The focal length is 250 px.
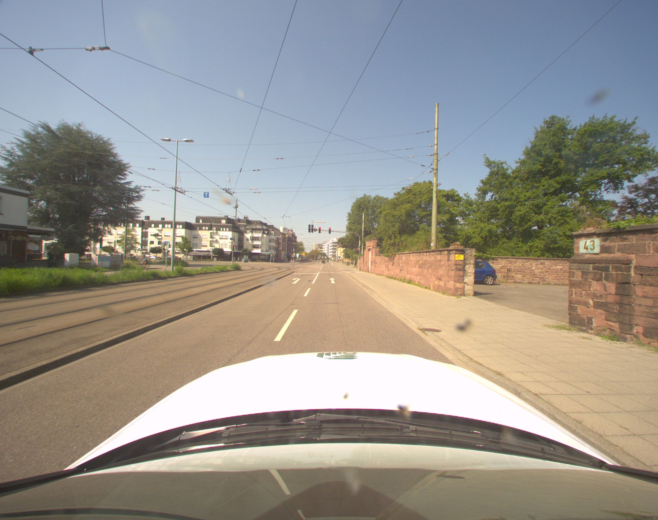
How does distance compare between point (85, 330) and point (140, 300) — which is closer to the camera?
point (85, 330)

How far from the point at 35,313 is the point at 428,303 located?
436 inches

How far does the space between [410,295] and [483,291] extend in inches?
178

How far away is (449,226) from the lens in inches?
1289

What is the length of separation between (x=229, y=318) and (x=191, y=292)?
17.6ft

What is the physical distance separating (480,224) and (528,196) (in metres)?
5.65

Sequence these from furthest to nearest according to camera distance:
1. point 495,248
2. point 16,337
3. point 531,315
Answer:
point 495,248 > point 531,315 > point 16,337

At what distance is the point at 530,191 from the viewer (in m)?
25.2

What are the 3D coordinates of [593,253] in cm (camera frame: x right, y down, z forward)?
(525, -11, 497)

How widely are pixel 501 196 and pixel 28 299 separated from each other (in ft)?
119

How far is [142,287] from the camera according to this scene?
11828 millimetres

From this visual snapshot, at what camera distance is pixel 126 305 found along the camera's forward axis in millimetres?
7692

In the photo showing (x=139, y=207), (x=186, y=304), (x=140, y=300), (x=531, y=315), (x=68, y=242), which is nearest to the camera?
(x=531, y=315)

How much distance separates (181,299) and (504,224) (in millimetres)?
30767

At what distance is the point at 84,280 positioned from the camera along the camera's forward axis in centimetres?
1107

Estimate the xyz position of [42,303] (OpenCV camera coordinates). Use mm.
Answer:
(-8933, 1357, 7565)

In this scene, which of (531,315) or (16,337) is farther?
(531,315)

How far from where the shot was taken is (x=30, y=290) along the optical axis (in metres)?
9.03

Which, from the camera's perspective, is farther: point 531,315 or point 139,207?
point 139,207

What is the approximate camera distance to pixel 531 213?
78.3ft

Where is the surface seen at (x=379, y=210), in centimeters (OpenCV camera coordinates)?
(781, -805, 4172)

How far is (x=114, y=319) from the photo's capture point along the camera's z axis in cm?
588

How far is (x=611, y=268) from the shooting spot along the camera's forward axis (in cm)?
457
